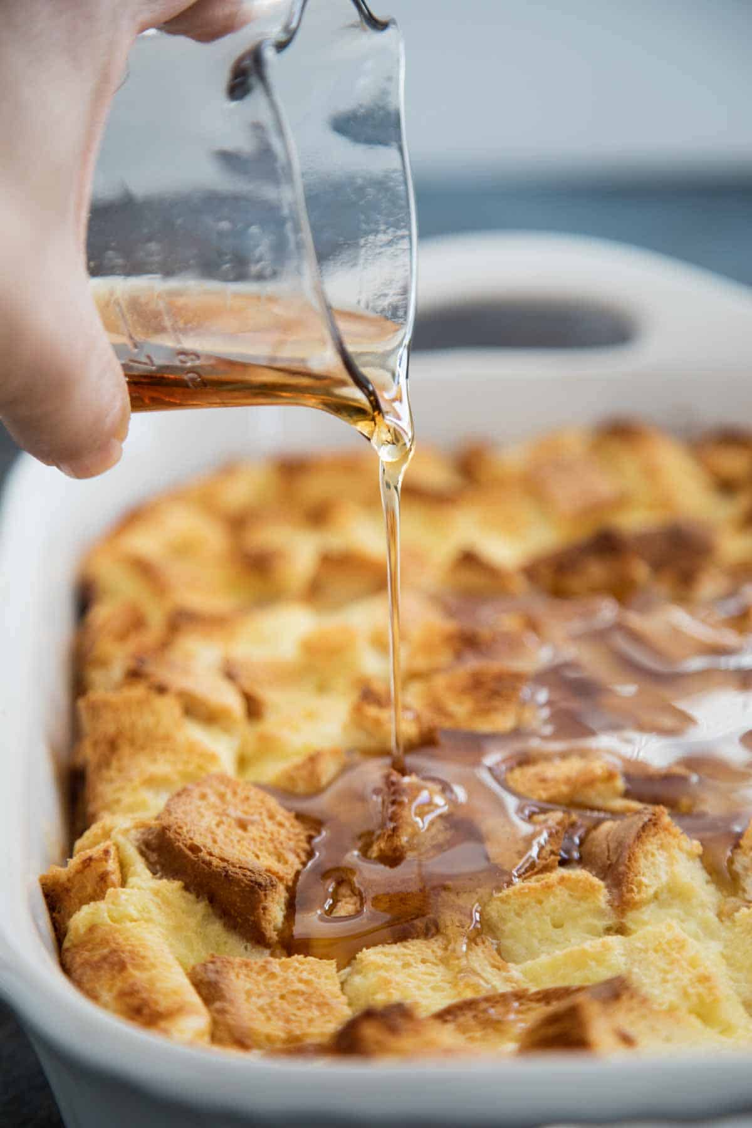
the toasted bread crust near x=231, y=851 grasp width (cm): 3
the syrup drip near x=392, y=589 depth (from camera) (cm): 40
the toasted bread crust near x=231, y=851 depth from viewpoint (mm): 366
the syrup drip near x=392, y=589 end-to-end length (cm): 6
